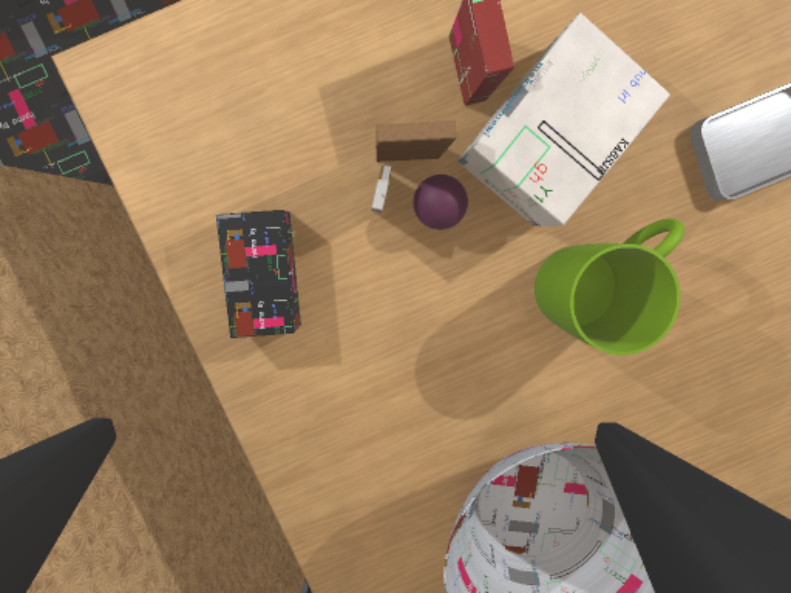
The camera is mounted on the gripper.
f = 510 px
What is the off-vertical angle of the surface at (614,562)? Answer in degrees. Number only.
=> 27
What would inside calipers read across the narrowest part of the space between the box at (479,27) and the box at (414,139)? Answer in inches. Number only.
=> 1.4
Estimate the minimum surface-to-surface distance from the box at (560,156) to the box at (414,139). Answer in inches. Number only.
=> 0.6
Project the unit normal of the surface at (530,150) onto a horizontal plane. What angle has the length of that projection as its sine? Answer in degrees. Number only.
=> 0
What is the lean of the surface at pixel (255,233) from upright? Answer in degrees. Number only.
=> 90
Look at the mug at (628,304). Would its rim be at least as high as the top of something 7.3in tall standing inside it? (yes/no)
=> No.
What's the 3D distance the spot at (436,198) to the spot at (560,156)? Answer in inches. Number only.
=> 3.6
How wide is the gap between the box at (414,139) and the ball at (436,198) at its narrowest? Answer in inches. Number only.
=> 0.6
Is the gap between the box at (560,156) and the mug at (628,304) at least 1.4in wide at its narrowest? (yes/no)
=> No.
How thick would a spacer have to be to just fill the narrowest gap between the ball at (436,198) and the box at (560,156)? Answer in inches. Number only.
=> 0.6
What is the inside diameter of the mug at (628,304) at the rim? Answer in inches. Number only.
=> 2.8
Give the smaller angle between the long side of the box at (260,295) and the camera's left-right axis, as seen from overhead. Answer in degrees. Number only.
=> 86
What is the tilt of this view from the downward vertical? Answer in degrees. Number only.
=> 7
